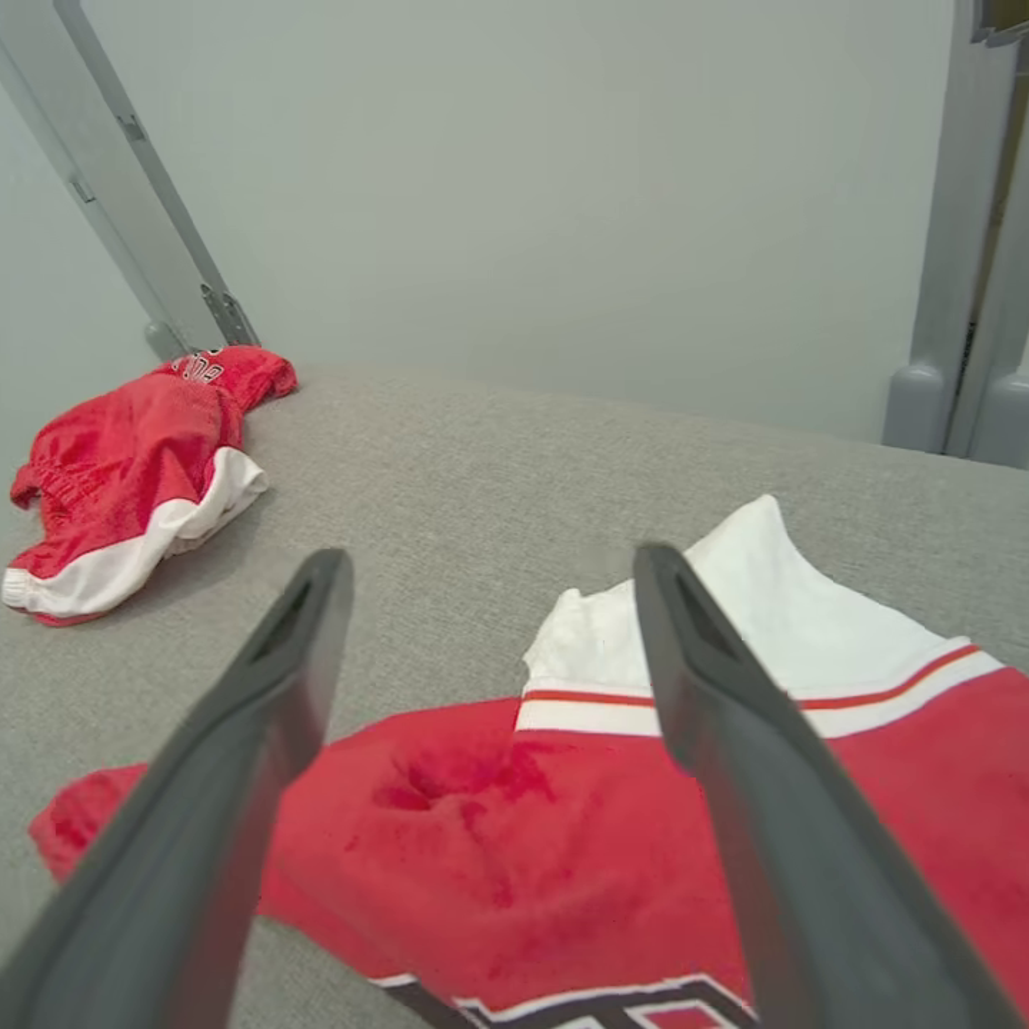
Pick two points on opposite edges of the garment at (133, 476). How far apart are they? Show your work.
True size ≈ 23.7 cm
Opposite edges: (6, 570), (288, 363)
Size in pixels = sqrt((288 - 6)^2 + (570 - 363)^2) = 350 px
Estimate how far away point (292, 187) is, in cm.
86.3
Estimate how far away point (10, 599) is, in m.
0.398
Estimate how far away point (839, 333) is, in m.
0.583
